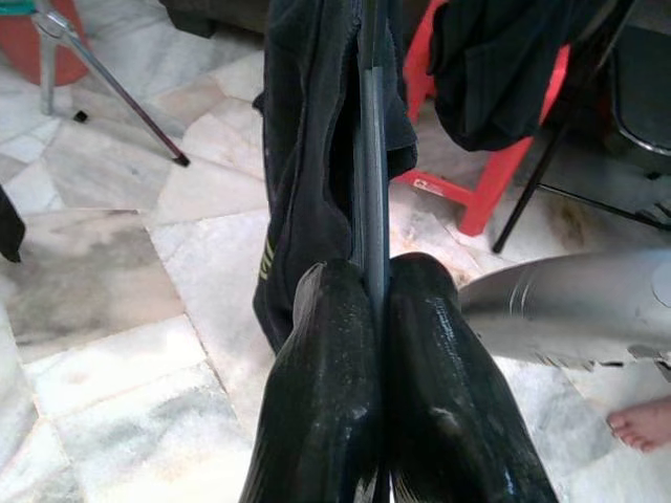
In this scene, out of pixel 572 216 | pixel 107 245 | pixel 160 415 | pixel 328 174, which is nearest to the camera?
pixel 328 174

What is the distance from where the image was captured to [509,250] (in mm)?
1032

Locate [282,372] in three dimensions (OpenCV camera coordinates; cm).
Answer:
(-0.9, 1.9, 6.5)

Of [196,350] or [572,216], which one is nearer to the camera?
[196,350]

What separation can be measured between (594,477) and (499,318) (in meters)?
0.642

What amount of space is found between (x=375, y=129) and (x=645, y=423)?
39.80 inches

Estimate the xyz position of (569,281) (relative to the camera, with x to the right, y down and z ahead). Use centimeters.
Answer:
(18.4, 2.5, 33.9)

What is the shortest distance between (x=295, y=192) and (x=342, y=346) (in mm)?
103

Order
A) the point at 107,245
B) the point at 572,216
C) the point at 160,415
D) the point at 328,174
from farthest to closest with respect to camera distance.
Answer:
the point at 572,216 → the point at 107,245 → the point at 160,415 → the point at 328,174

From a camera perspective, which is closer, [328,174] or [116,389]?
[328,174]

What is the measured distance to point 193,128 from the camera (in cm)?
111.2

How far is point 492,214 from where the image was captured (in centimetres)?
107.9

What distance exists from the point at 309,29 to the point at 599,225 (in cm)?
116.6

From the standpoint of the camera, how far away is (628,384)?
0.899 meters

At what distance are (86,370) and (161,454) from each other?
0.719ft

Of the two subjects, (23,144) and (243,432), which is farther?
(23,144)

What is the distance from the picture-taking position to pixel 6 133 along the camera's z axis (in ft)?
3.379

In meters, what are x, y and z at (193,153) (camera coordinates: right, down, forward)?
(-0.373, -0.247, 1.073)

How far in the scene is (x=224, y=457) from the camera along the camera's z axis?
2.515ft

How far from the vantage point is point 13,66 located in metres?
1.136

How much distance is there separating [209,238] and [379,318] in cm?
94.4

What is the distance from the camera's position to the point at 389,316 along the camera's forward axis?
2.98 inches

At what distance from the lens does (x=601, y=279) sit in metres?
0.318
